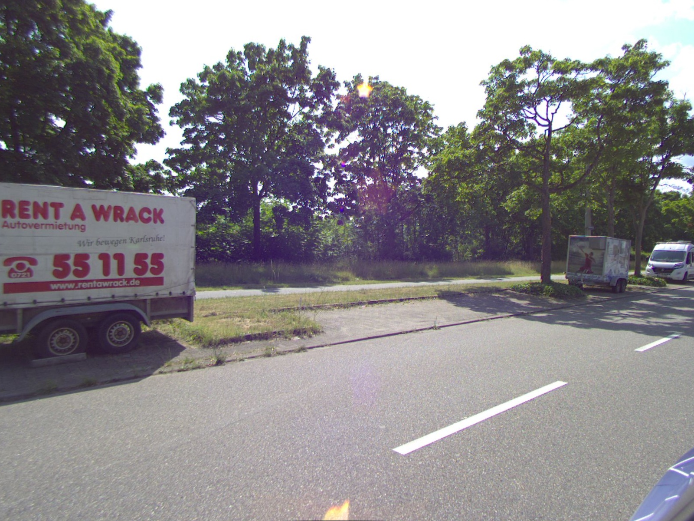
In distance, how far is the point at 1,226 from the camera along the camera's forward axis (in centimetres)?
535

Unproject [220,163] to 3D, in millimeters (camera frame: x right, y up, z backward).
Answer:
(-6985, 5165, -23519)

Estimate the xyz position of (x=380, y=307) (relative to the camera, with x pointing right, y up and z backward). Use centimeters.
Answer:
(90, -122, -1181)

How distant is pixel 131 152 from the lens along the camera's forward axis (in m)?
19.1

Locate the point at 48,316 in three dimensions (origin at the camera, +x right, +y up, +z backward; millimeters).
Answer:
(-3922, -708, -5574)

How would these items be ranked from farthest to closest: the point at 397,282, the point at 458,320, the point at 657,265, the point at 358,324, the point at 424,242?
1. the point at 424,242
2. the point at 657,265
3. the point at 397,282
4. the point at 458,320
5. the point at 358,324

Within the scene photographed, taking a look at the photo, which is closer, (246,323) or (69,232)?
(69,232)

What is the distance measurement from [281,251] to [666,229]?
61482 mm

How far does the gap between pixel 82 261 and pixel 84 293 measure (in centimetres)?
44

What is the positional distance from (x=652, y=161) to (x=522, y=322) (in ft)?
67.0

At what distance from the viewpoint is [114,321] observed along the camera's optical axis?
6063mm

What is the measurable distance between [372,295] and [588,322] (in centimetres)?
566

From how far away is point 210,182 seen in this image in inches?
1018

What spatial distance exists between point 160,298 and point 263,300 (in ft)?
14.4

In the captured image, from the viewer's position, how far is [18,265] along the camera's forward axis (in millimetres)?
5502

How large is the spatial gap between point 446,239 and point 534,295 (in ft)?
74.5

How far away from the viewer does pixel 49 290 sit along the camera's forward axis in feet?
18.8

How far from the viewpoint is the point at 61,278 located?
5809mm

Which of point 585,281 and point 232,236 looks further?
point 232,236

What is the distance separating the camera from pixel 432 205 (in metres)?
32.9

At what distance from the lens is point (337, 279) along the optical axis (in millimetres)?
18954

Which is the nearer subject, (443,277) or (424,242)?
(443,277)

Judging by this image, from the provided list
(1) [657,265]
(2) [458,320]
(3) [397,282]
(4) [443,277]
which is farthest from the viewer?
(1) [657,265]
